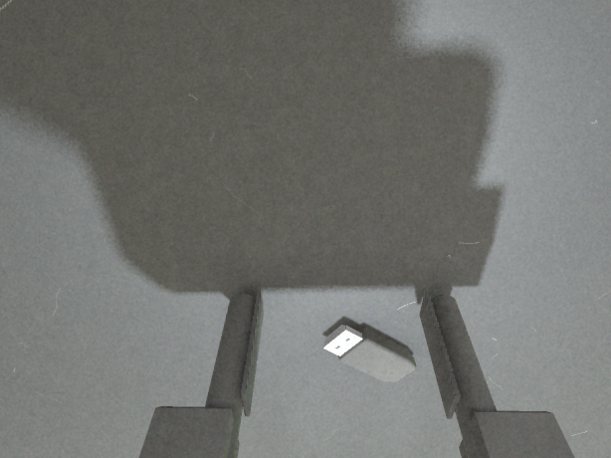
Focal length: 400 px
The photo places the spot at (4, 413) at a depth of 20.2 centimeters.
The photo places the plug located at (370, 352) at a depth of 16.3 centimeters.
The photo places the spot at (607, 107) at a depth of 11.1 centimeters.
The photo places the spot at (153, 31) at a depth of 9.9 centimeters.
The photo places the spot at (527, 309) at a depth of 16.0 centimeters.
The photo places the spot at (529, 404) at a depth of 20.2 centimeters.
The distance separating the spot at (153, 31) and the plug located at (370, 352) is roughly 13.4 centimeters.
